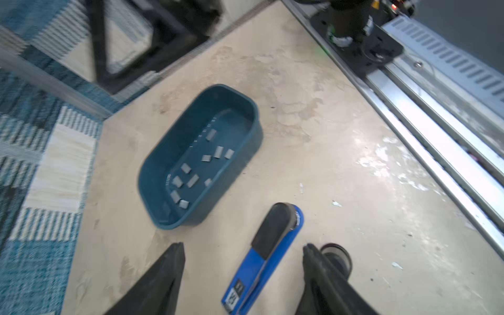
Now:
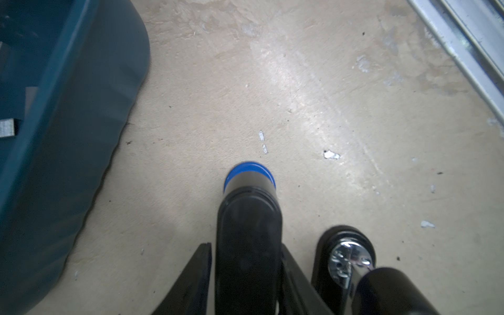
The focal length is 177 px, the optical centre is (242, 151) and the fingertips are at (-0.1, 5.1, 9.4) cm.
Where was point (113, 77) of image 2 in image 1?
[249, 149]
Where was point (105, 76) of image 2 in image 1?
[247, 148]
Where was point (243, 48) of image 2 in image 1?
[301, 145]
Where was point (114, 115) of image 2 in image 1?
[244, 161]
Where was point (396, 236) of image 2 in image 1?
[372, 264]
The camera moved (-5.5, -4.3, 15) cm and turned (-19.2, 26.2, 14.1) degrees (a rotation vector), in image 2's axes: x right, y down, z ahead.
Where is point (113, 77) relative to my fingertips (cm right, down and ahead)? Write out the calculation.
In image 1: (249, 149)
Lens distortion: small
Corrected for the turn = (249, 149) rotated by (19.2, -26.2, -14.1) degrees = (152, 93)
Parallax in x = 152 - 113 = 39 px
Pixels from centre = 152 - 242 = -90 px
Depth = (focal length × move right - pixels from centre × move ahead) / parallax = (177 × (-5.5) - (-90) × 15) / 39 = (-973.5 - (-1350)) / 39 = 376.5 / 39 = 9.7 cm
Right of the camera ≈ -7.0 cm
Down from the camera ≈ -3.8 cm
From the fingertips = (right, down, depth) - fingertips = (-7.0, -3.8, 9.7) - (-0.1, 5.1, 9.4) = (-6.9, -8.9, 0.3) cm
Would the fingertips close on that exact spot? no
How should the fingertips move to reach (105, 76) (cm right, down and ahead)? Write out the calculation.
In image 1: (247, 148)
Lens distortion: small
Corrected for the turn = (247, 148) rotated by (19.2, -26.2, -14.1) degrees = (149, 92)
Parallax in x = 149 - 105 = 44 px
Pixels from centre = 149 - 242 = -93 px
Depth = (focal length × move right - pixels from centre × move ahead) / parallax = (177 × (-5.5) - (-93) × 15) / 44 = (-973.5 - (-1395)) / 44 = 421.5 / 44 = 9.6 cm
Right of the camera ≈ -7.4 cm
Down from the camera ≈ -3.9 cm
From the fingertips = (right, down, depth) - fingertips = (-7.4, -3.9, 9.6) - (-0.1, 5.1, 9.4) = (-7.3, -9.0, 0.2) cm
Would the fingertips close on that exact spot? no
